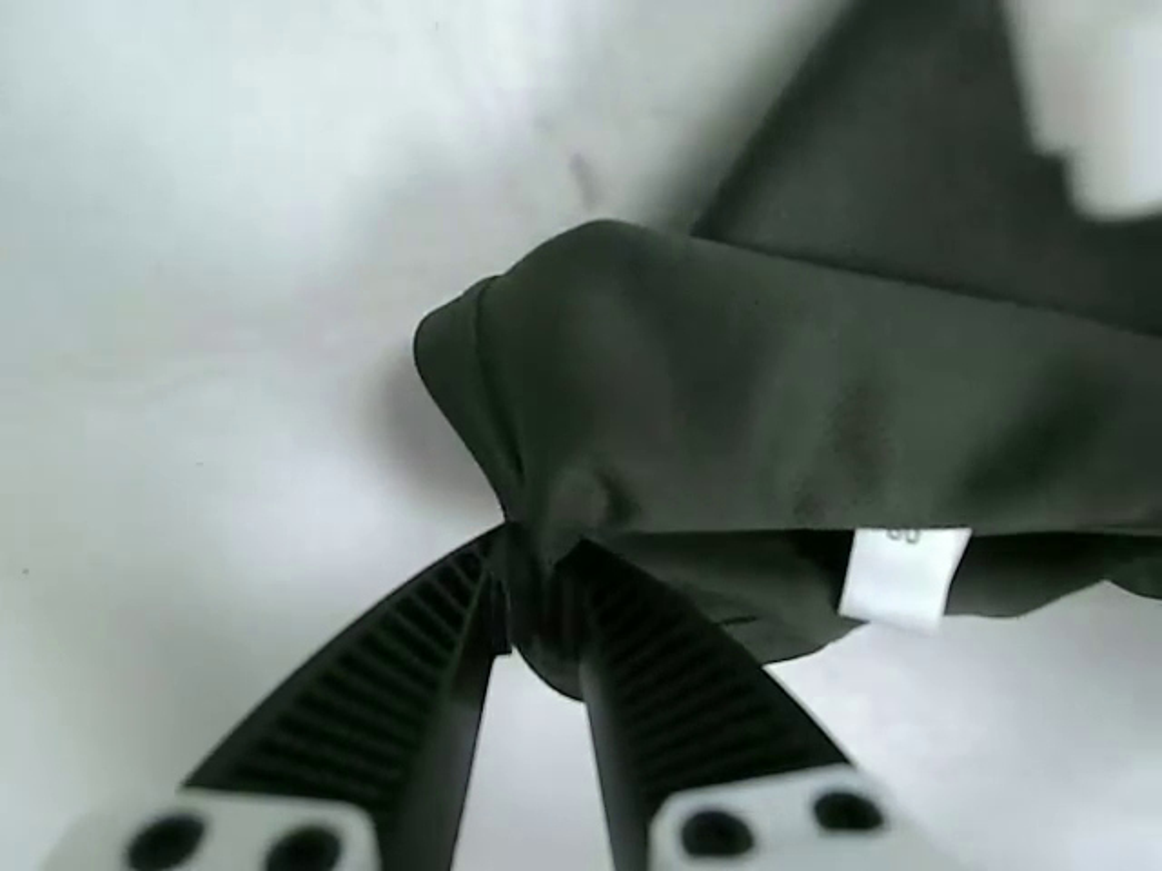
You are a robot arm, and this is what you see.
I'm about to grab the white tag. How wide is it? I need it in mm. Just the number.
20
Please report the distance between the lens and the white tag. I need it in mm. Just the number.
164
